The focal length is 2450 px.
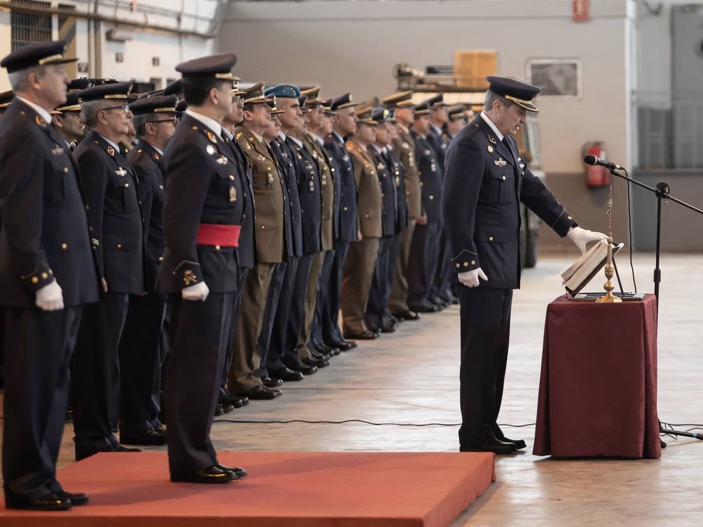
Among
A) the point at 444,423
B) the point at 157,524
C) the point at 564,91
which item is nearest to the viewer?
the point at 157,524

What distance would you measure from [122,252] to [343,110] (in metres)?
7.02

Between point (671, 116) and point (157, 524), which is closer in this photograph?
point (157, 524)

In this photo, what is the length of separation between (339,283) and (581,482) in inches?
298

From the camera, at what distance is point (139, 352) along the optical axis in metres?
11.5

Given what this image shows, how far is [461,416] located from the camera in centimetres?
1206

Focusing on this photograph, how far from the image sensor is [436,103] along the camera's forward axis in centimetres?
2252

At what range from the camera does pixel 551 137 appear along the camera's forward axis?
33.7 meters

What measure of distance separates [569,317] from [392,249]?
9.55m

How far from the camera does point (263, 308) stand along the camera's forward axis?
13.4m

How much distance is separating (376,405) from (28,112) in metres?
5.41

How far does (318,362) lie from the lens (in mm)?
15560

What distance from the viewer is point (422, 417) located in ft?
41.0

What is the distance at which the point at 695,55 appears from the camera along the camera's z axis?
35.0 m

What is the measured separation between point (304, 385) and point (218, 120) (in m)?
5.54

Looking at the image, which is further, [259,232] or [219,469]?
[259,232]

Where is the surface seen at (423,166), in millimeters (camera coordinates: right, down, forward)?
(613, -828, 20917)

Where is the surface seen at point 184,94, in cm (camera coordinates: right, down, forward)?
(-61, -62, 896)

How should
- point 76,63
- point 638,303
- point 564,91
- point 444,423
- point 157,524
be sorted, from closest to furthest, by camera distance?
point 157,524 < point 638,303 < point 444,423 < point 76,63 < point 564,91

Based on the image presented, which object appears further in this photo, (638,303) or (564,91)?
(564,91)

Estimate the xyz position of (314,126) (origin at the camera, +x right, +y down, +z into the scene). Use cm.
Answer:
(-24, -90, 1610)

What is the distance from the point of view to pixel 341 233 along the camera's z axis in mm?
16638

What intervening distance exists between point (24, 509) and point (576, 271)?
3045mm
